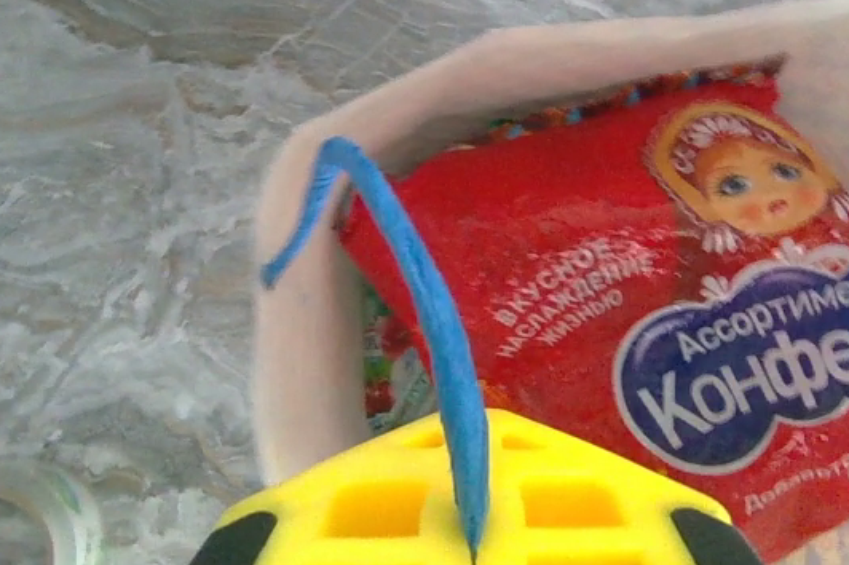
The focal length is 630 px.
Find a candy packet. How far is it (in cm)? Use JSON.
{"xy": [672, 283], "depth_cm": 23.1}
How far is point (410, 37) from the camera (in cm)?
48.6
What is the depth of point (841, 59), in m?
0.259
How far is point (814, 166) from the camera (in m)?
0.232
